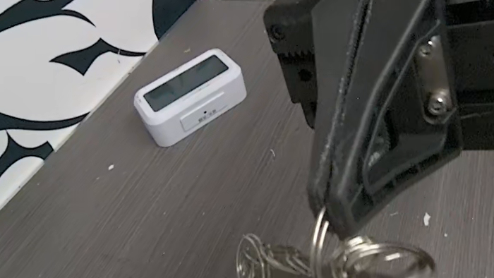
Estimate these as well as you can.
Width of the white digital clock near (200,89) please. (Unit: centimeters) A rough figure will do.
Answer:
roughly 8cm
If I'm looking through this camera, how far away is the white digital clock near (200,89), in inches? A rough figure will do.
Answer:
roughly 24in
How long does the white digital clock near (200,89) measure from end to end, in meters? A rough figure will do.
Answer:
roughly 0.14m
